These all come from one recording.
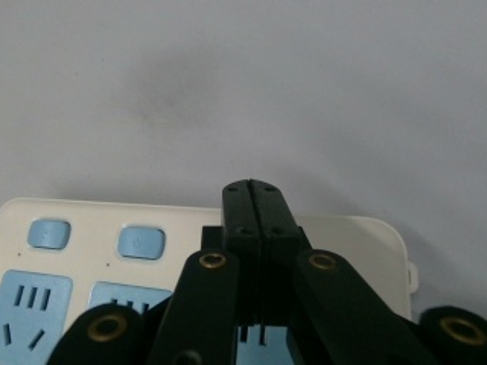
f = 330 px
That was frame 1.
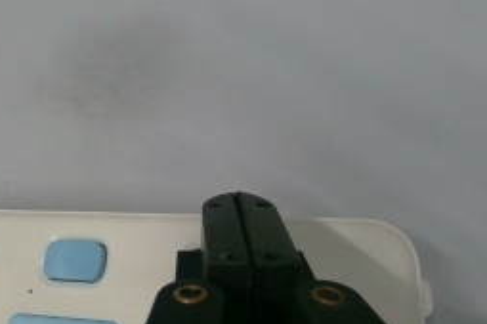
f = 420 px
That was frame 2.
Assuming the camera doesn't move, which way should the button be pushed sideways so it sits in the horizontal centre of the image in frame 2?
Right.
